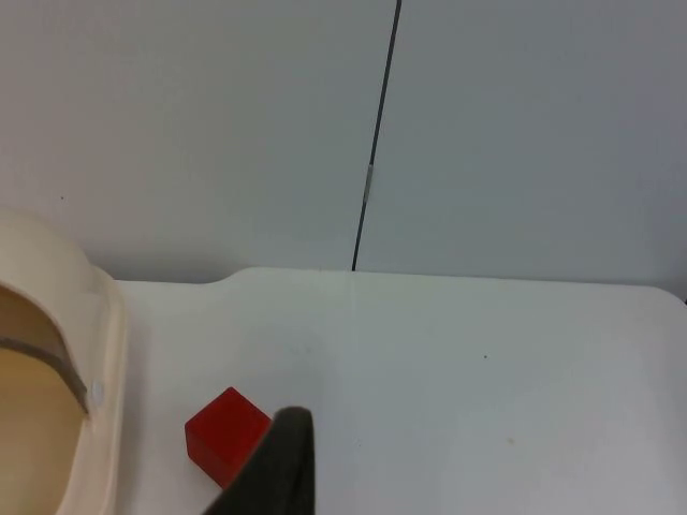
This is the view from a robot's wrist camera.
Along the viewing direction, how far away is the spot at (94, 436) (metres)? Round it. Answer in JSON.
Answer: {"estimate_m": 0.39}
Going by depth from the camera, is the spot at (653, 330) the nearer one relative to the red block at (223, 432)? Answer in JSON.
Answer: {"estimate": false}
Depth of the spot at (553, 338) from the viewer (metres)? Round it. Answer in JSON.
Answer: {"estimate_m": 0.67}
